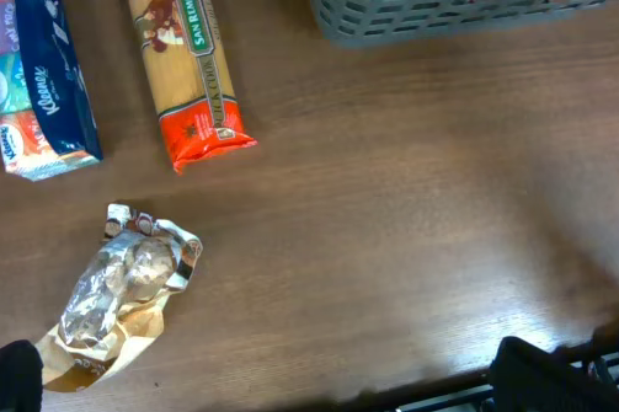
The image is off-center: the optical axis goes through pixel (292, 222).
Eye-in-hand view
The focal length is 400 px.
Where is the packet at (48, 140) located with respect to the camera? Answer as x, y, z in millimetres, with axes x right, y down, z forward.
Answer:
-219, -74, 357
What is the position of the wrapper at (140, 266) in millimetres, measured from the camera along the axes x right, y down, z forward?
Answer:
-137, 40, 363
